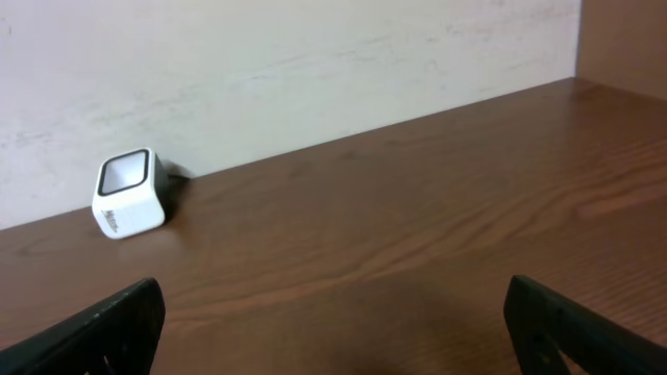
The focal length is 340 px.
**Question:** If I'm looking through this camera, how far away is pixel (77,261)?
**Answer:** 45.5 centimetres

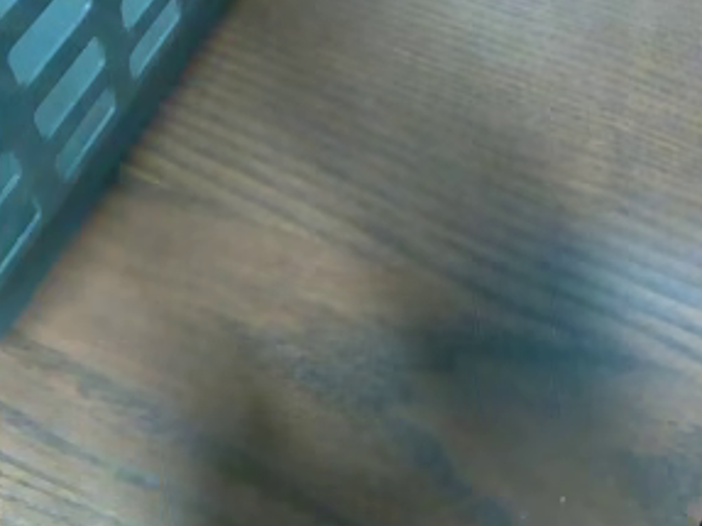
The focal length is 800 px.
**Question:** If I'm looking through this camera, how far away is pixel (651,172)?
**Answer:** 26.5 centimetres

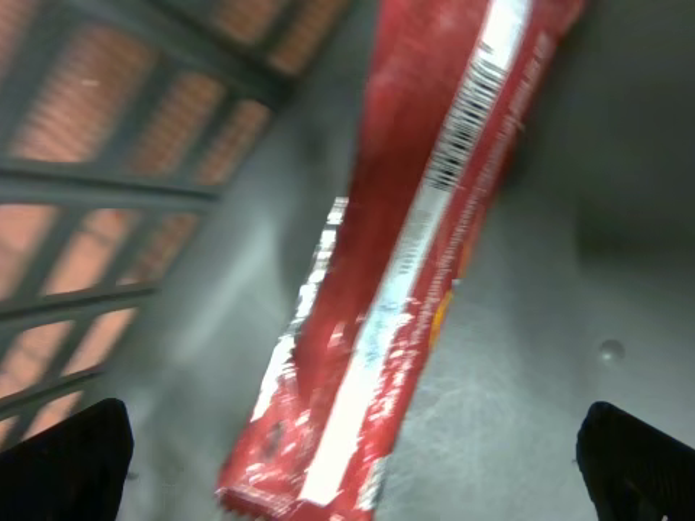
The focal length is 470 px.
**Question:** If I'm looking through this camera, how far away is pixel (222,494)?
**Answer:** 14.1 centimetres

